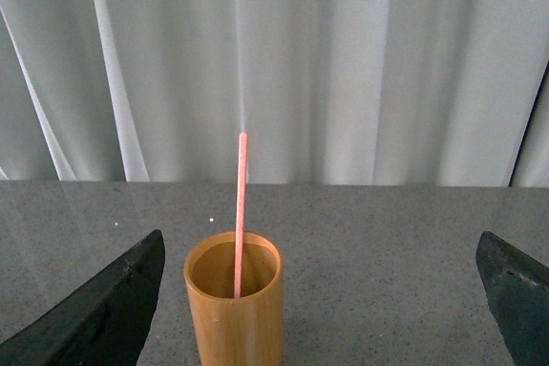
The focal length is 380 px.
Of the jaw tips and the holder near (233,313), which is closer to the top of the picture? the jaw tips
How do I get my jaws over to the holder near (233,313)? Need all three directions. 4.5 cm left; 17.6 cm down; 11.2 cm forward
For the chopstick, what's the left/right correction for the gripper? 4.6 cm left
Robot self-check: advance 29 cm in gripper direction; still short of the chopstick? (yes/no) no
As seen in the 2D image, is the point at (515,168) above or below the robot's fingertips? above
